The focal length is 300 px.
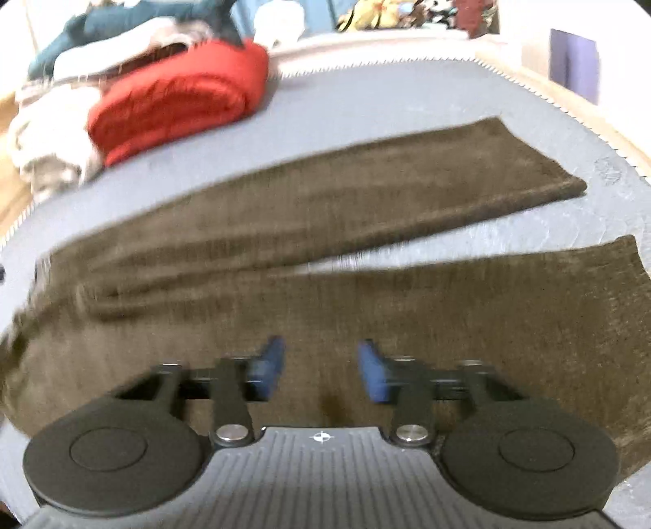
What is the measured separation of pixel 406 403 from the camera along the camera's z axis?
0.070 meters

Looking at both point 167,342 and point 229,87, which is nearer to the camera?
point 167,342

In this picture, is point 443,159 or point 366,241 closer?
point 366,241

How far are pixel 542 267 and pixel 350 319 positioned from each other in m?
0.200

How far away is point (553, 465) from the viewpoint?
37mm

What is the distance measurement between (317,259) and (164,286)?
0.193 metres

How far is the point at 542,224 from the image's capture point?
12.47 inches

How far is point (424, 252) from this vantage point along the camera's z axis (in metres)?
0.326

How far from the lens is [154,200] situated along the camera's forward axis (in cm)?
56.6

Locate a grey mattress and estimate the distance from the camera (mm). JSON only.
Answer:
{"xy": [407, 94], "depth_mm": 717}

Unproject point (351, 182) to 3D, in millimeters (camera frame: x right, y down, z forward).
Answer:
(40, -130, 423)

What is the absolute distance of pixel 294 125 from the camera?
67.1cm

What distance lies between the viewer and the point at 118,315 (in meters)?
0.332

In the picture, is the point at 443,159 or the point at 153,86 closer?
the point at 443,159

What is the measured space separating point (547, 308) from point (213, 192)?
0.502m

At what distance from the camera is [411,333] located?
248 millimetres

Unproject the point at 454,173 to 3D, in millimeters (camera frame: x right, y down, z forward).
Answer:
(187, -144, 394)

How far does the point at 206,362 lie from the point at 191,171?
50.3 cm
